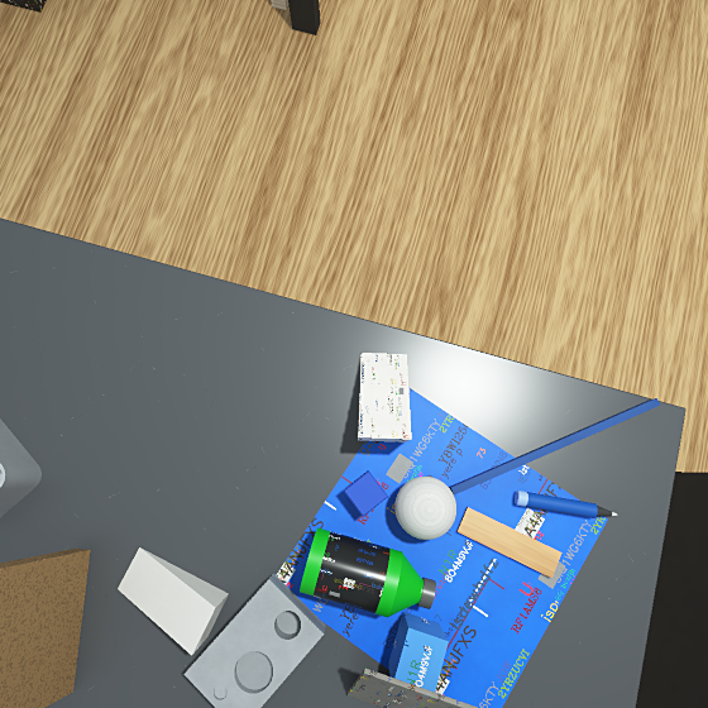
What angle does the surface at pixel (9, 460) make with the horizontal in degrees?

90

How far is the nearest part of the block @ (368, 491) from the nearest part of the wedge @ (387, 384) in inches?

1.4

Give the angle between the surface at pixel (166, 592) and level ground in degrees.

28

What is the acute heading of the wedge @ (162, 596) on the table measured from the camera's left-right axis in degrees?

26

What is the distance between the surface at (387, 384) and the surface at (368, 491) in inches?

4.8

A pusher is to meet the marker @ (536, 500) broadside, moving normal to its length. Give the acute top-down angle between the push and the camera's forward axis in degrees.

9

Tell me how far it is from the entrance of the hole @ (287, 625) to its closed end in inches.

0.8

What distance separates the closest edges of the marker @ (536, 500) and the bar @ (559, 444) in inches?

1.0

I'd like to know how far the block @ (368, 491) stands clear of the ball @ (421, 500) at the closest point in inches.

0.3

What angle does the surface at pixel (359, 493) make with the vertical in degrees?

90

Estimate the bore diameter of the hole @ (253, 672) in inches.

1.6

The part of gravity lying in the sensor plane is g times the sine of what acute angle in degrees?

11

